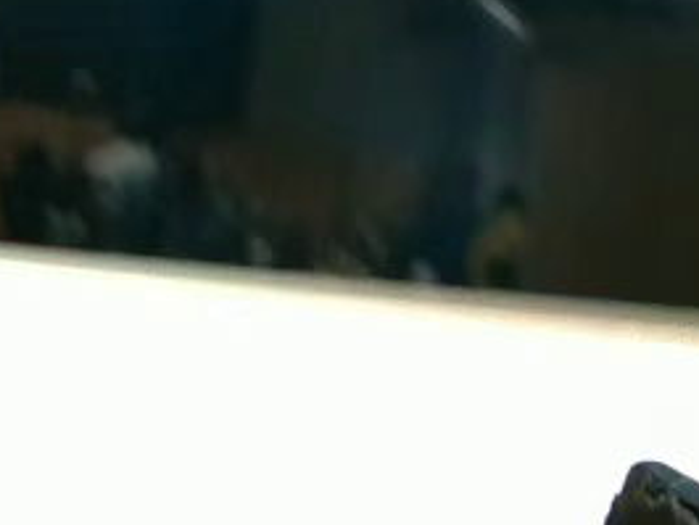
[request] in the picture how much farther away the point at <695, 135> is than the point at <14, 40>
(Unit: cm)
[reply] 28.0 cm
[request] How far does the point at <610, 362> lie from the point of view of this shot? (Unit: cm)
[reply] 90.5 cm
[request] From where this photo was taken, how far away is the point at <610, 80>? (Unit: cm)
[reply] 92.8 cm
